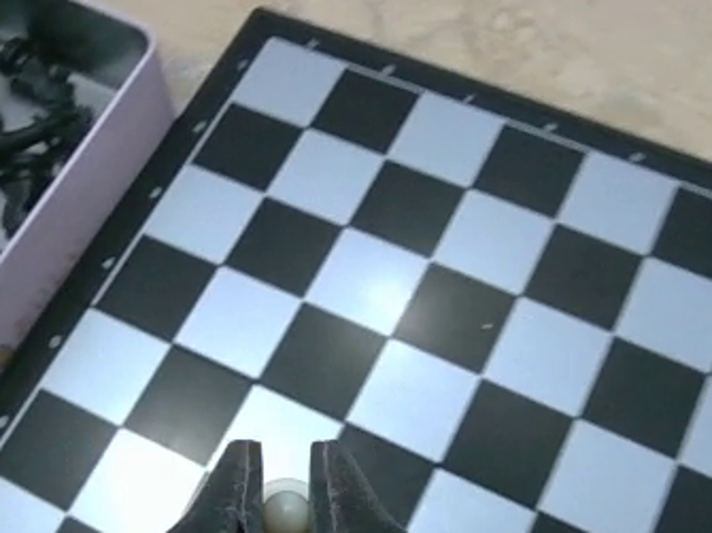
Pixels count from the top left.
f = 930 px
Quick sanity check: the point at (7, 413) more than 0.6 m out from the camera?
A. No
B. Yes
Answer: A.
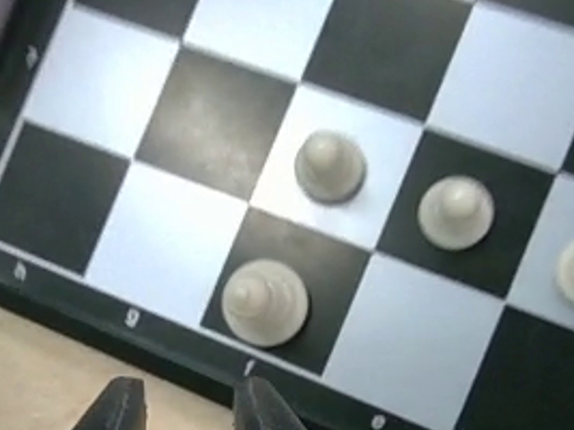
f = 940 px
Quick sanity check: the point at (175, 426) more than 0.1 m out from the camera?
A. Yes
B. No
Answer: A.
